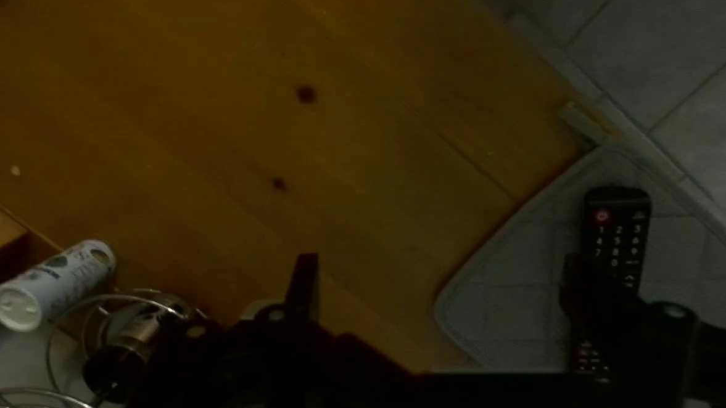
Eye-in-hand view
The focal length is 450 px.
Which is nearest the camera out of the remote at pixel [617, 235] and the grey mat at pixel [509, 296]? Tell me briefly.
Answer:
The remote, by the look of it.
depth from camera for the point at [52, 52]
Tell me briefly.
Answer:
Close to 358 mm.
Could you tell me how far apart the point at [657, 280] and the remote at pixel [617, 235] really are? Answer in a sentence.
Answer:
I'd say 71 mm.
Estimate the distance between the camera and the point at [339, 98]. Tell me briefly.
Answer:
Roughly 342 mm.
